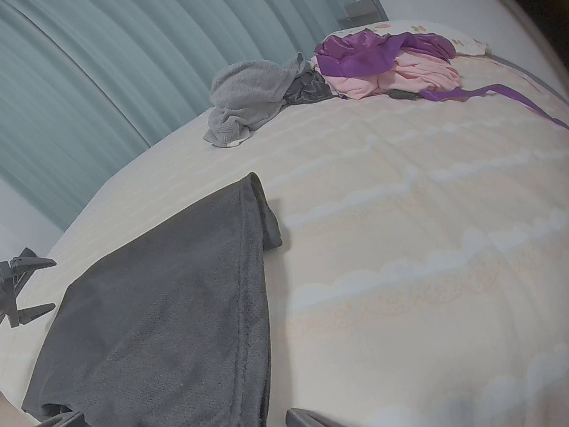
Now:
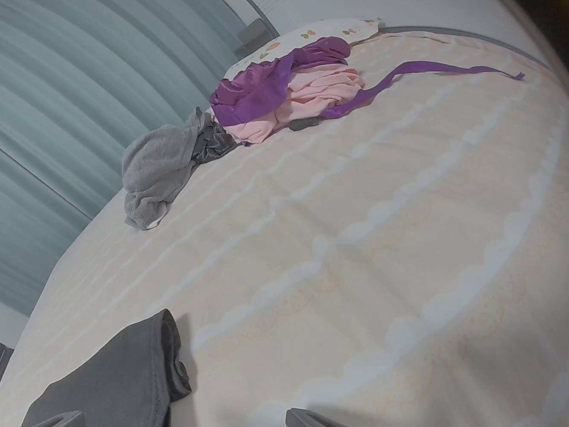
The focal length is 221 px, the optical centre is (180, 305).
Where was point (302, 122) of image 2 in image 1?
[402, 93]
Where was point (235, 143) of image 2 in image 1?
[331, 94]
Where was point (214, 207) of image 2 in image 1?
[306, 135]
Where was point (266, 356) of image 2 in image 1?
[356, 239]
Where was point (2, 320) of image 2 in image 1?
[39, 229]
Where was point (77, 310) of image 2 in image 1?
[133, 211]
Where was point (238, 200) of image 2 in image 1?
[332, 133]
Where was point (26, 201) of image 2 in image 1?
[88, 115]
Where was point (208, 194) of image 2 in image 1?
[300, 126]
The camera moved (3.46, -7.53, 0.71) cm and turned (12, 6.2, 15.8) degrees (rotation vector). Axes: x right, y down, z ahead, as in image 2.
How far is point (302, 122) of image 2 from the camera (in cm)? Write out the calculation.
Same point in image 1: (402, 93)
Lens distortion: too large to triangulate
Depth by eye ≈ 22.1 cm
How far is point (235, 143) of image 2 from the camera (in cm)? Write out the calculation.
Same point in image 1: (331, 94)
Lens distortion: too large to triangulate
Depth by eye ≈ 35.0 cm
